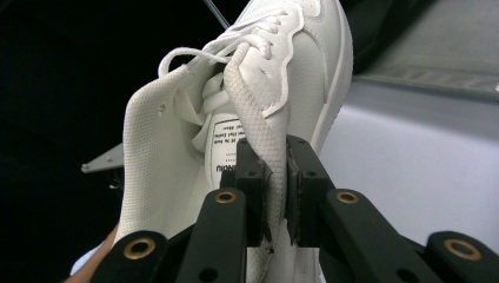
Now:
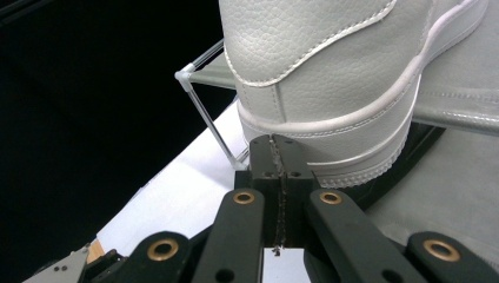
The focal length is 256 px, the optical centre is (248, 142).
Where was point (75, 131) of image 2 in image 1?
[112, 81]
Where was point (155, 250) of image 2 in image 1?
on the gripper
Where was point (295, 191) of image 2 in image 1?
on the gripper
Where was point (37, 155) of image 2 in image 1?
[86, 107]
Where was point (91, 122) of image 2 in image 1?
[122, 70]
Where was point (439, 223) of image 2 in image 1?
[439, 56]
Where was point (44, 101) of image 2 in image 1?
[78, 57]
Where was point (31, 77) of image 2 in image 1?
[61, 35]
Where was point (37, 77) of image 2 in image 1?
[66, 34]
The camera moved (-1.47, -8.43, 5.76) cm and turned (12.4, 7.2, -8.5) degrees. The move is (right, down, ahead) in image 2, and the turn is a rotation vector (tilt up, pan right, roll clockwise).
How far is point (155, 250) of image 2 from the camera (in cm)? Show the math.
Same point in image 1: it moves with the camera, so can't triangulate
Depth by eye ~ 5.5 cm
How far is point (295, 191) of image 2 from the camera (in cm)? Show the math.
Same point in image 1: it moves with the camera, so can't triangulate
Depth by eye ~ 7.9 cm
